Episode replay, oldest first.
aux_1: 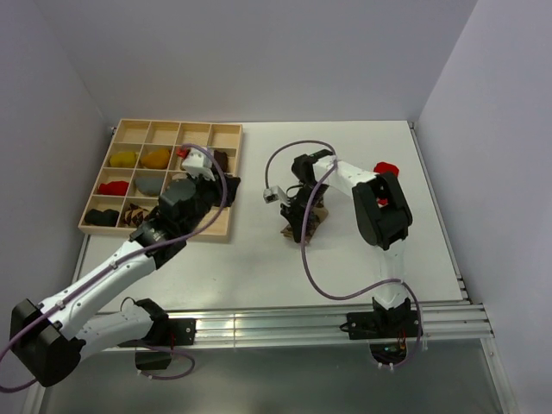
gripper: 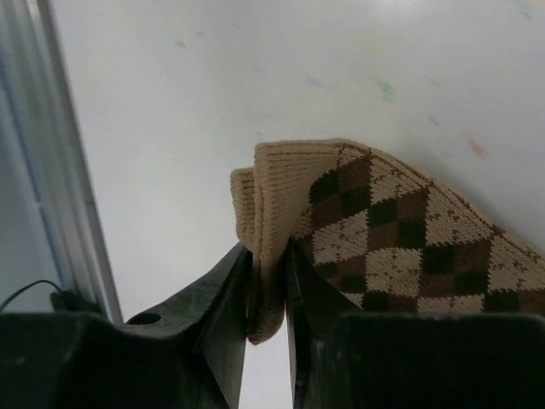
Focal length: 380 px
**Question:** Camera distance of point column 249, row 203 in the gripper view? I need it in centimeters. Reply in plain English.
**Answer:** Point column 249, row 203 in the gripper view sits 12.6 cm from the camera.

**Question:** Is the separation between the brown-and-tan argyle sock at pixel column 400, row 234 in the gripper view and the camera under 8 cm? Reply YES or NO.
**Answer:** NO

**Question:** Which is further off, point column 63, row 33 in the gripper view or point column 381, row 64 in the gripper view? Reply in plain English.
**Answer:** Given point column 63, row 33 in the gripper view and point column 381, row 64 in the gripper view, the farther one from the lens is point column 63, row 33 in the gripper view.

